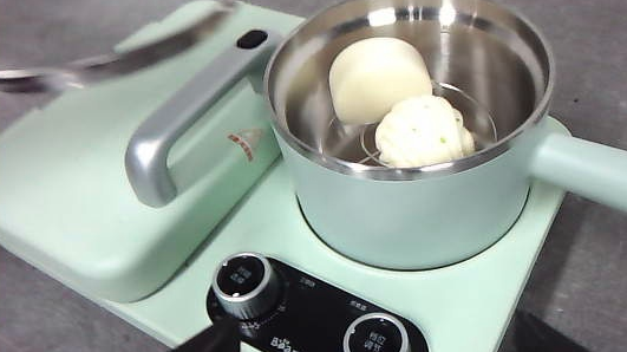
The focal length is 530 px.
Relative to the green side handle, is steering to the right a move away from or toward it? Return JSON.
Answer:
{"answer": "toward"}
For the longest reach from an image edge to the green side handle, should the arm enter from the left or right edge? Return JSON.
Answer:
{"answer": "left"}
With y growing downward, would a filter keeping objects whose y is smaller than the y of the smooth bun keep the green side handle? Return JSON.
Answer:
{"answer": "no"}
